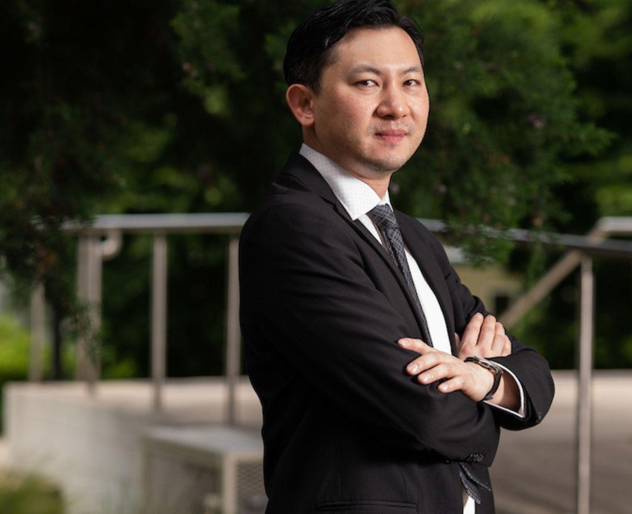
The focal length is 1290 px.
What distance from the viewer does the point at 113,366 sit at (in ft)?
47.1

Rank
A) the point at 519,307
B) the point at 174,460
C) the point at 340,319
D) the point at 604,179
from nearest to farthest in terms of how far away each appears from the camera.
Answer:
the point at 340,319
the point at 174,460
the point at 519,307
the point at 604,179

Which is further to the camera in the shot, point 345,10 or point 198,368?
point 198,368

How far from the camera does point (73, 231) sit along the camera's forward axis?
12.3 feet

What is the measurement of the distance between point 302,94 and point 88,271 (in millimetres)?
6043

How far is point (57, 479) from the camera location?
7.30 meters

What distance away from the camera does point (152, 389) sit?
7.98m

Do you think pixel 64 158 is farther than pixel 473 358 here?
Yes

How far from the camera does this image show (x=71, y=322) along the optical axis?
3600 mm

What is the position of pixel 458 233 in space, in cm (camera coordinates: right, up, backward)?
(40, 6, -356)

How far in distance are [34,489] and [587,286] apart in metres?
3.12

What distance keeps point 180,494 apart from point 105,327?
745 centimetres

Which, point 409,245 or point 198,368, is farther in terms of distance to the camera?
point 198,368

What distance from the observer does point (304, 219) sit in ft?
6.69

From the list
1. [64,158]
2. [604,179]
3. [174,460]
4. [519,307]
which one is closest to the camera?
[64,158]

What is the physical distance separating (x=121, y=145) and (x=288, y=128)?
52 cm

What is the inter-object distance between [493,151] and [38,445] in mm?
5040

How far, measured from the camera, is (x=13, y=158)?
154 inches

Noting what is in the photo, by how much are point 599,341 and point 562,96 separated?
484 inches

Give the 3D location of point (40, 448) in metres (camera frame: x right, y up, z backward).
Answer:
(-1.65, -1.15, -7.74)

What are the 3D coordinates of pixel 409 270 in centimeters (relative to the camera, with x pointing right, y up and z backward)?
(16, -2, -219)

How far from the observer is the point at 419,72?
2163 mm

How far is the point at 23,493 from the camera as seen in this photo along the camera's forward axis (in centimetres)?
616
